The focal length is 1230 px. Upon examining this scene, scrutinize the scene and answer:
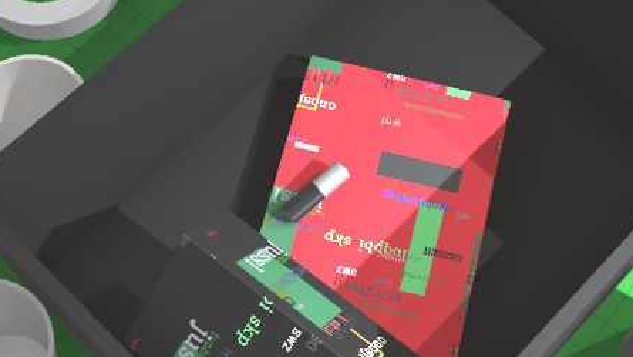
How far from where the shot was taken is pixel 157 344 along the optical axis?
76.6 cm

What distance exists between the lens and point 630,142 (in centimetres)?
89.1

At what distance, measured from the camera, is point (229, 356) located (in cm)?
74.6

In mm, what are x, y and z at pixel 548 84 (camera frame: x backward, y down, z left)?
(-909, -70, -174)

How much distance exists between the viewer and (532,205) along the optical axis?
0.875 m

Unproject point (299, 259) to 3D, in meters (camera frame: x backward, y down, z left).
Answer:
(-0.836, 0.055, 0.011)

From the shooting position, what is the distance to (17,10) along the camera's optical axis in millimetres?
913

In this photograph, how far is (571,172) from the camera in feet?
2.898

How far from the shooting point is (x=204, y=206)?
2.880ft

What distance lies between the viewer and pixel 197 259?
741 millimetres

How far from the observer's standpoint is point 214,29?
0.788 metres

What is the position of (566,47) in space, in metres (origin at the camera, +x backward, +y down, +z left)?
(-0.894, -0.097, -0.185)
